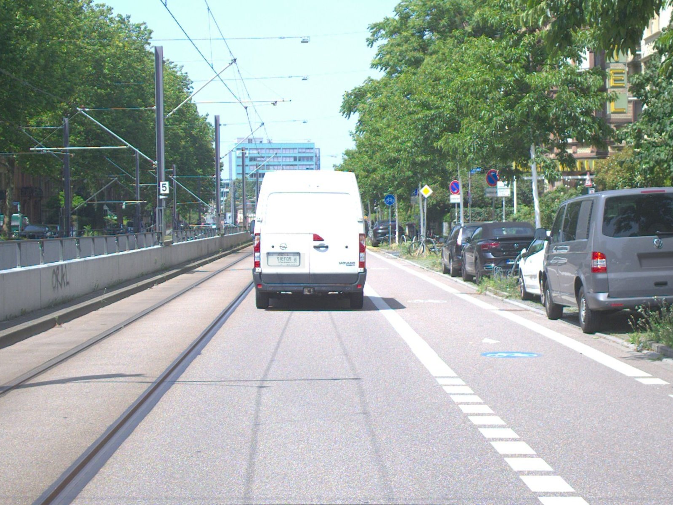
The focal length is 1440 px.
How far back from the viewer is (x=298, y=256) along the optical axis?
25.0 metres

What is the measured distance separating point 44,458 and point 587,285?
1225cm

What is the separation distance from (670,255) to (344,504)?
12294 mm

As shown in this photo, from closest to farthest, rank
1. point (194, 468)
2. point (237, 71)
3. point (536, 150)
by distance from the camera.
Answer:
point (194, 468) < point (536, 150) < point (237, 71)

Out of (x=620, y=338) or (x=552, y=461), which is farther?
(x=620, y=338)

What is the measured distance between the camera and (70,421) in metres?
11.6

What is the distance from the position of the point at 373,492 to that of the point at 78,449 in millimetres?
2501

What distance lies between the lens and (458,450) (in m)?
10.2

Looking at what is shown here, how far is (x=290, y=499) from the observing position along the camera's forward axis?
8349 mm

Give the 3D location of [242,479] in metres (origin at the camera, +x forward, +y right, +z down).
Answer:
(8.91, -0.58, 1.39)

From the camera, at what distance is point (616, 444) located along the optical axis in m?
10.4

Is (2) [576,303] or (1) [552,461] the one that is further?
(2) [576,303]

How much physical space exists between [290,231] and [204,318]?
2.27 m

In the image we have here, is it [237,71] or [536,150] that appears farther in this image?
[237,71]

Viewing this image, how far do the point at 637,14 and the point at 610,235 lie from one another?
458 centimetres

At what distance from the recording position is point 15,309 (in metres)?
21.0

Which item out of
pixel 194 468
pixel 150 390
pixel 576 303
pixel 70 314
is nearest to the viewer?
pixel 194 468

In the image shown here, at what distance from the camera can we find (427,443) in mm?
10503

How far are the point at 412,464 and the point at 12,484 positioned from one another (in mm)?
2594

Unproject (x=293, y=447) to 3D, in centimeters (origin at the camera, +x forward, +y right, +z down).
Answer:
(1020, -30, 137)

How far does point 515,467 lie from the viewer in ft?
30.8

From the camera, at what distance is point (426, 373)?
15.4m

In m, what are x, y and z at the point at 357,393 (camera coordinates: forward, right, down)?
(13.53, 0.20, 1.31)
